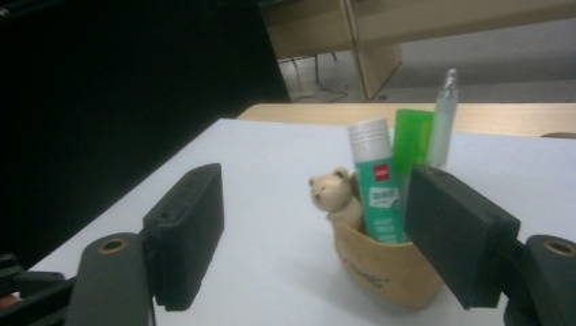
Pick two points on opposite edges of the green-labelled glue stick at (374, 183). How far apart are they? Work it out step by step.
Actual span ≈ 2.5 cm
Endpoints: (359, 186), (398, 179)
Span in pixels = sqrt((398 - 359)^2 + (186 - 179)^2) = 40 px
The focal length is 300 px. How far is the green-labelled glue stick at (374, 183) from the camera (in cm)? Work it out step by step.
Distance from the camera = focal length * actual span / span in pixels = 300 * 2.5 / 40 = 18.8 cm
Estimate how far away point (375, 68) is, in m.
1.792
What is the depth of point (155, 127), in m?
1.186
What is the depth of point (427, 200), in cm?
8.9
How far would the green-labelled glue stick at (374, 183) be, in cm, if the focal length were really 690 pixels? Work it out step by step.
Distance from the camera = focal length * actual span / span in pixels = 690 * 2.5 / 40 = 43.1 cm
